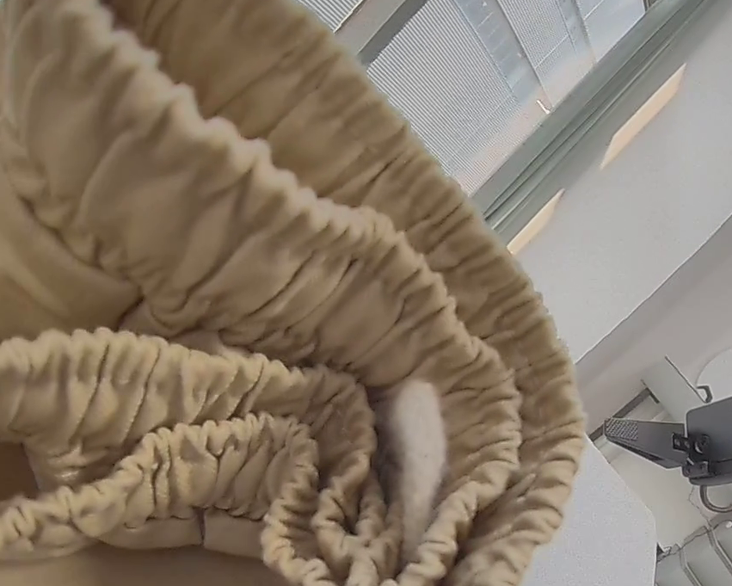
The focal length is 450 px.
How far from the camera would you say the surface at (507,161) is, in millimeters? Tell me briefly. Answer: In this image, the depth of the surface at (507,161) is roughly 1905 millimeters.
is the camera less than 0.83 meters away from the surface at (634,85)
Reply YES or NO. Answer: NO
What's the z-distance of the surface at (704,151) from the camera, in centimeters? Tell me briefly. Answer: The surface at (704,151) lies at roughly 163.9 centimeters from the camera.
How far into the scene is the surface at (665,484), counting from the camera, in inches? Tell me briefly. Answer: In this image, the depth of the surface at (665,484) is roughly 78.4 inches.
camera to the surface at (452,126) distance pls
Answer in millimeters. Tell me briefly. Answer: Relative to the camera, the surface at (452,126) sits at a depth of 1773 millimeters.
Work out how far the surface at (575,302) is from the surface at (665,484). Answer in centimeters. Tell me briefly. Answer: Straight-line distance, the surface at (575,302) to the surface at (665,484): 120.9 centimeters.
